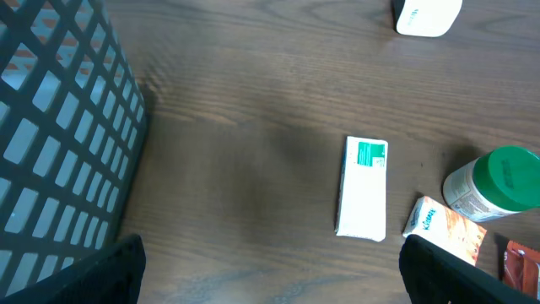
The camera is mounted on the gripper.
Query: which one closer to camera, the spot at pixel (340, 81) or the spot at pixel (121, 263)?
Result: The spot at pixel (121, 263).
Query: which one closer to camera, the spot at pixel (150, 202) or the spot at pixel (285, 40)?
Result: The spot at pixel (150, 202).
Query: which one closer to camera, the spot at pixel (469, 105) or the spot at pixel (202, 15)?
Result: The spot at pixel (469, 105).
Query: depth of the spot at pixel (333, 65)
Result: ~430 millimetres.
